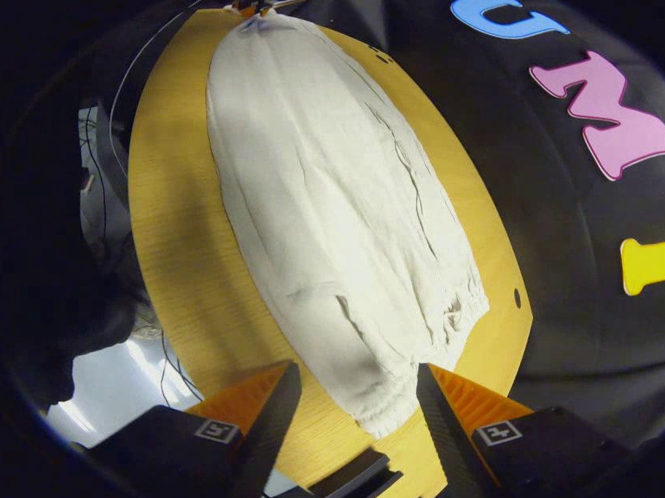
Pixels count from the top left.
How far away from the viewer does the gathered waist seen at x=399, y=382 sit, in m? 0.177
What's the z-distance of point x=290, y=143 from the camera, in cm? 19.0
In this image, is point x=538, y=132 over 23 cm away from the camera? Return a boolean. true
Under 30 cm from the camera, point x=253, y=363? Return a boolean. true
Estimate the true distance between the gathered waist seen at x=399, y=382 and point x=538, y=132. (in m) 0.671
